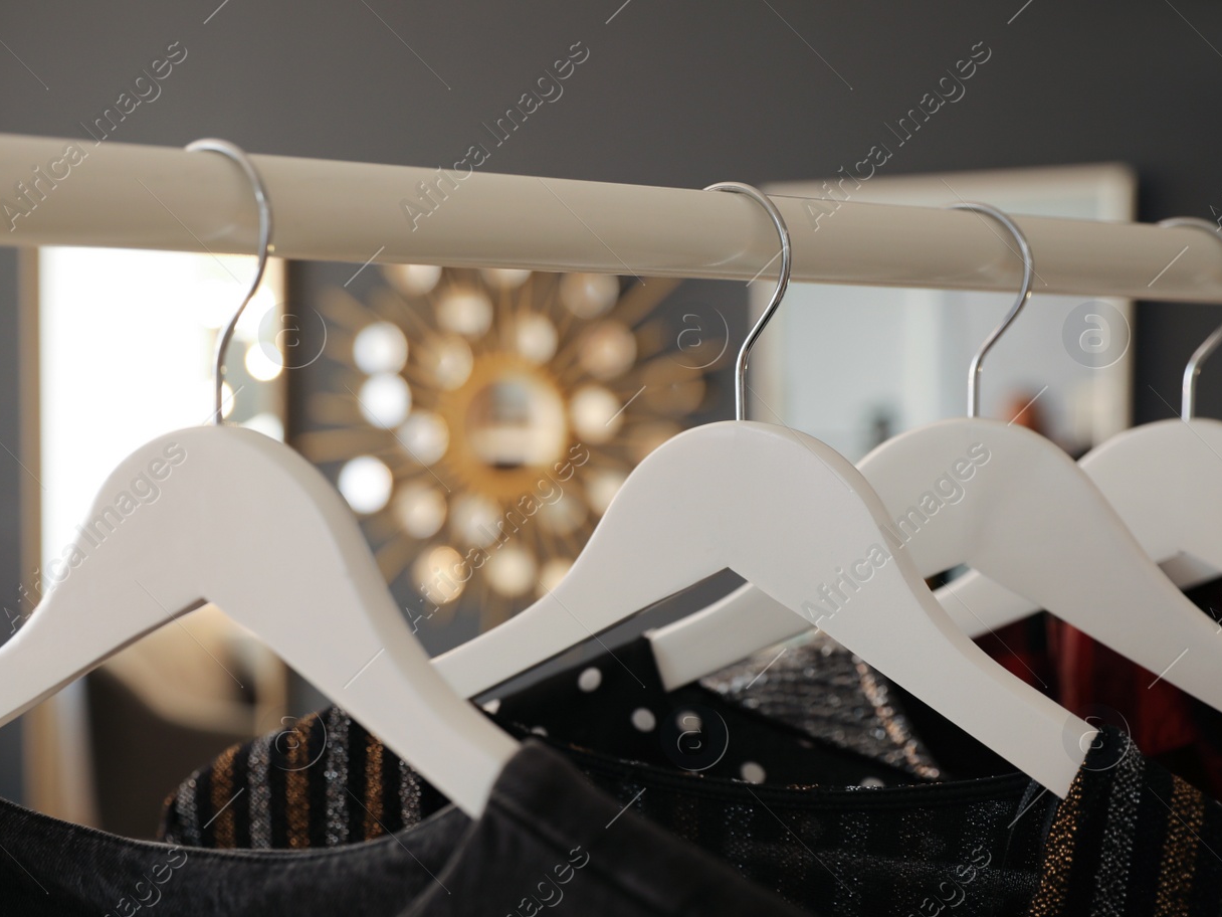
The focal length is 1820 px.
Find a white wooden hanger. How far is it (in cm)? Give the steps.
Pixel: (795, 563)
Edges: (627, 486), (1077, 763)
Size in pixels = √((1077 − 627)² + (763 − 486)²) = 528 px
Physical size ≈ 23.6 cm
Distance = focal length × physical size / size in pixels = 1820 × 23.6 / 528 = 81.3 cm
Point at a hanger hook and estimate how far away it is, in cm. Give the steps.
Pixel: (264, 254)
Edges: (219, 421), (241, 152)
Size in pixels = √((241 − 219)² + (421 − 152)²) = 270 px
Physical size ≈ 11.1 cm
Distance = focal length × physical size / size in pixels = 1820 × 11.1 / 270 = 74.8 cm
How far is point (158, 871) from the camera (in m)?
0.80
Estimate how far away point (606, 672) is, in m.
1.08
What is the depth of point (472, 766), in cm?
66.5
